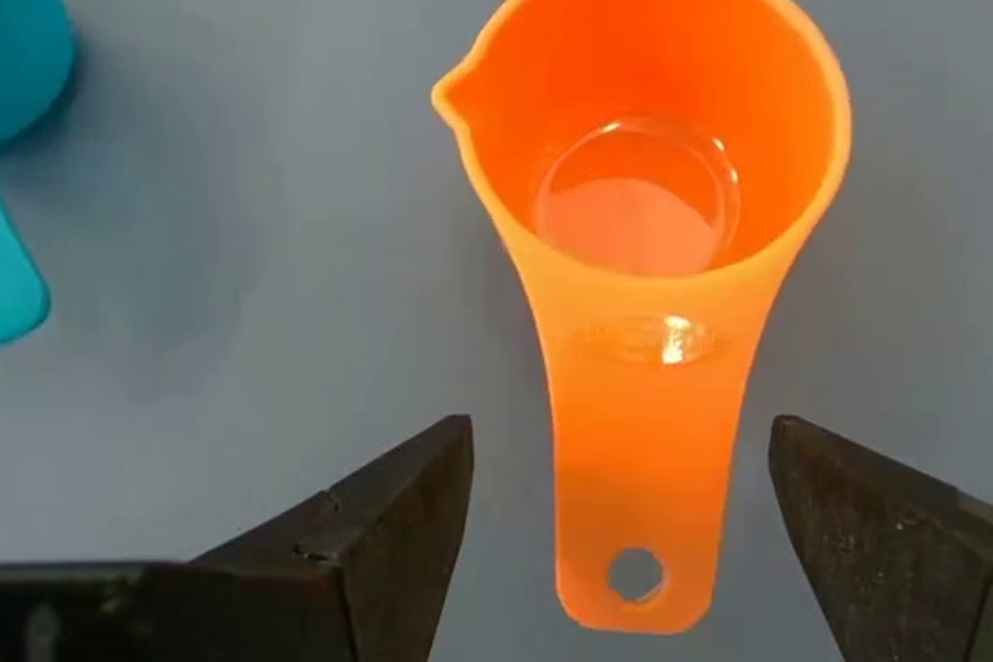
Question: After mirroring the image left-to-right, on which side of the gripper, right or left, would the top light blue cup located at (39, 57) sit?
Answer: right

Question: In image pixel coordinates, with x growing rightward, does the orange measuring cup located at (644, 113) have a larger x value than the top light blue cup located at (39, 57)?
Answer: yes

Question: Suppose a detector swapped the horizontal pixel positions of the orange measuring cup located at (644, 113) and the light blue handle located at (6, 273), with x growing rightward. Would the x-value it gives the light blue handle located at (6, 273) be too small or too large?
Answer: too large

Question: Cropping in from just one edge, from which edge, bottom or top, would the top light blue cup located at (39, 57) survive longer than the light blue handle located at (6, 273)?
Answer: bottom

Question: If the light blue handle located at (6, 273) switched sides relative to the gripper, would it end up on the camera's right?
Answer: yes

